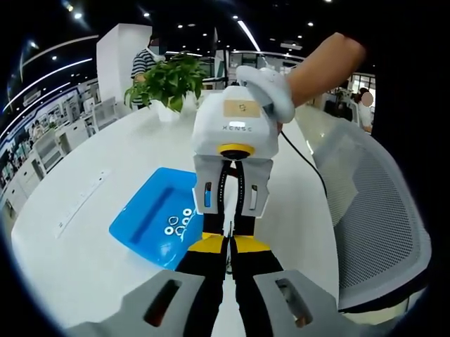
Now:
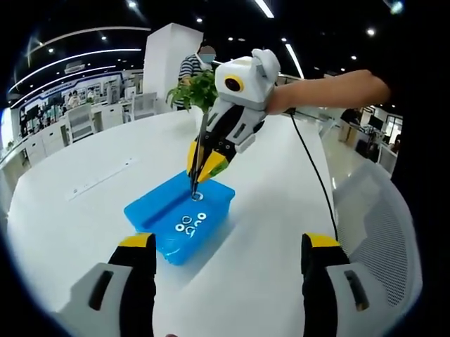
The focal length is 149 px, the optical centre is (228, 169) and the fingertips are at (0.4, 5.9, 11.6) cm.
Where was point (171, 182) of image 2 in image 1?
[148, 185]
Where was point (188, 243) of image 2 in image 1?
[181, 245]
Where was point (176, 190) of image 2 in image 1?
[155, 192]
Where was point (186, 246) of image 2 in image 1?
[180, 249]
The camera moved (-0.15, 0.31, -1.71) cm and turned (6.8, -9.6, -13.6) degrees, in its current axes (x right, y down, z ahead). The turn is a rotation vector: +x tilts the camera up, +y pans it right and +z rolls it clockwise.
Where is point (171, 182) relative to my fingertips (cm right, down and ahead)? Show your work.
Match in image 1: (148, 185)
Lens distortion: too large to triangulate
Depth by eye ≈ 28.1 cm
Right of the camera ≈ -11.2 cm
Down from the camera ≈ 2.8 cm
From the fingertips = (right, down, depth) − fingertips = (-11.2, 2.8, 28.1) − (0.4, 5.9, 11.6) = (-11.6, -3.1, 16.5) cm
Between the fingers? no
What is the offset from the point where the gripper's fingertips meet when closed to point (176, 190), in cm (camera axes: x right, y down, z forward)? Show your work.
Match in image 1: (155, 192)
Lens distortion: small
With the camera's turn undone = (155, 192) rotated by (-6.8, 9.6, 13.6) degrees = (178, 194)
Parallax in y = 194 − 190 = 4 px, too small to triangulate
Depth by eye ≈ 29.7 cm
Right of the camera ≈ -10.8 cm
Down from the camera ≈ 4.5 cm
From the fingertips = (right, down, depth) − fingertips = (-10.8, 4.5, 29.7) − (0.4, 5.9, 11.6) = (-11.2, -1.4, 18.1) cm
Between the fingers? no
